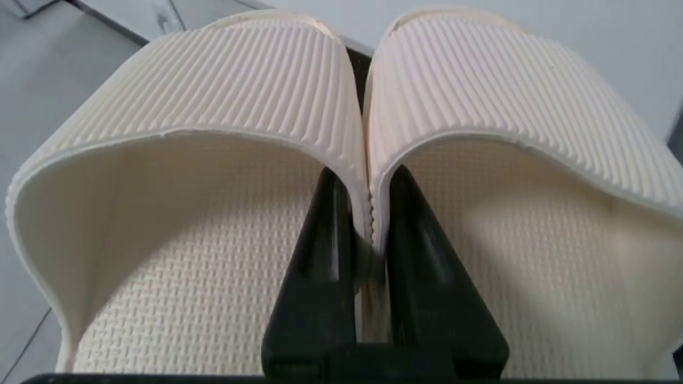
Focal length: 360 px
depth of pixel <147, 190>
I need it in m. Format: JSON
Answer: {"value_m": 0.133}
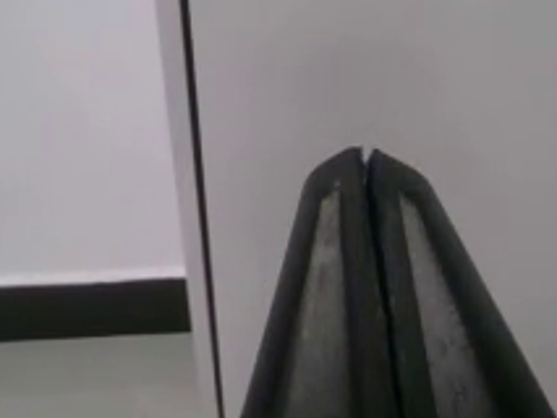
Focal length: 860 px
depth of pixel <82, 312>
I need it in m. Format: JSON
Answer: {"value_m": 0.849}
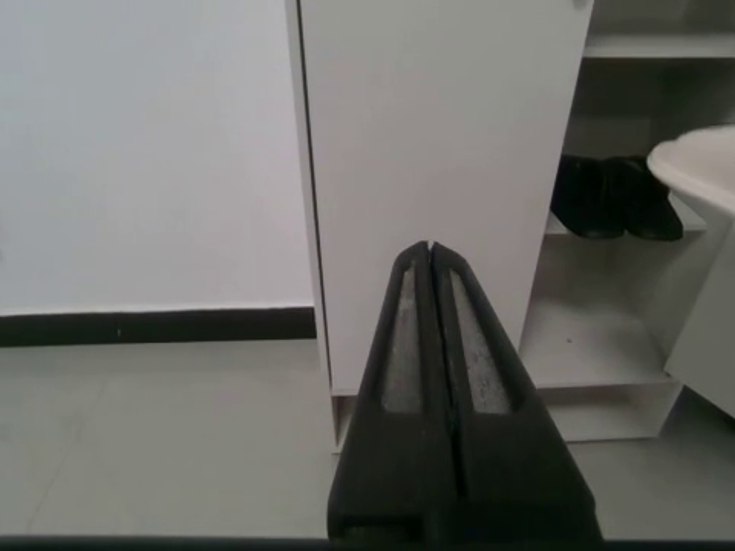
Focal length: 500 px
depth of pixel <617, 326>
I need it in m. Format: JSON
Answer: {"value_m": 0.837}
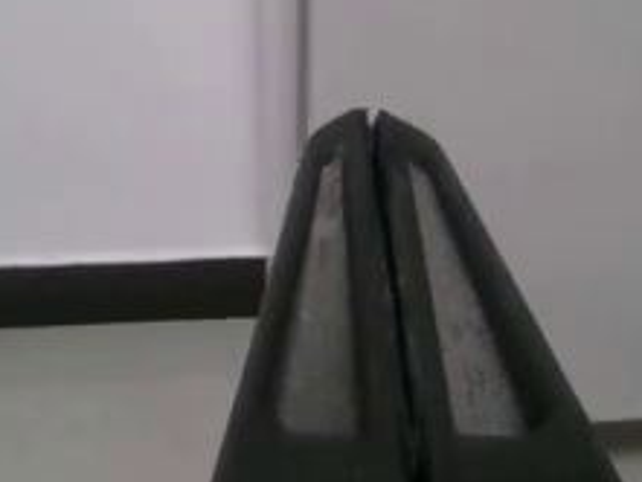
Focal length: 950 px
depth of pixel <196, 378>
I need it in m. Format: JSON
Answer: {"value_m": 0.933}
